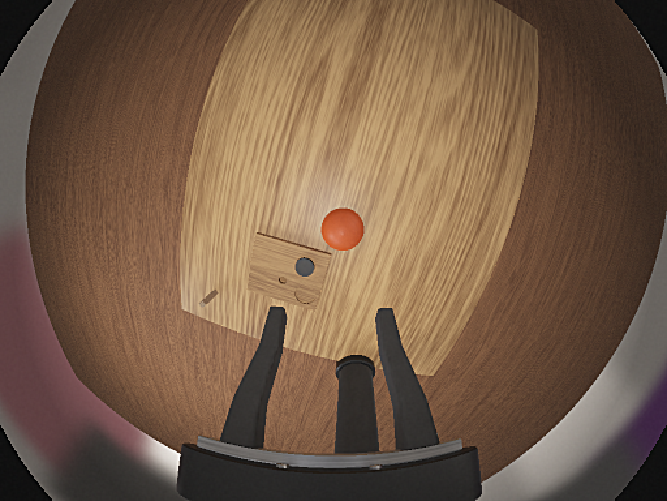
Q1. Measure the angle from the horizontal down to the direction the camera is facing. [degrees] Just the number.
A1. 73

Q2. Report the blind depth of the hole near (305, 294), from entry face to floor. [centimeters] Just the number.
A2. 0.4

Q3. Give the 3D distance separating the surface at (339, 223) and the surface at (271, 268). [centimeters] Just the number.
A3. 16.2

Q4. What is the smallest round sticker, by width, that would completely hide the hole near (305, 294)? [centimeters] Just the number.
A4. 3.9

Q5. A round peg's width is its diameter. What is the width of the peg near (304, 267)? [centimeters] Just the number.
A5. 3.4

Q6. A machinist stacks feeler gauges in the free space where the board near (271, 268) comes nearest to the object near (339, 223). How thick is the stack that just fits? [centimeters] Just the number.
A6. 2.5

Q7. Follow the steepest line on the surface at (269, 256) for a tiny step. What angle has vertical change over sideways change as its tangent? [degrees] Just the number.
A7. 0

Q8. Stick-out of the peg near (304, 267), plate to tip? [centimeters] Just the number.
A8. 0.6

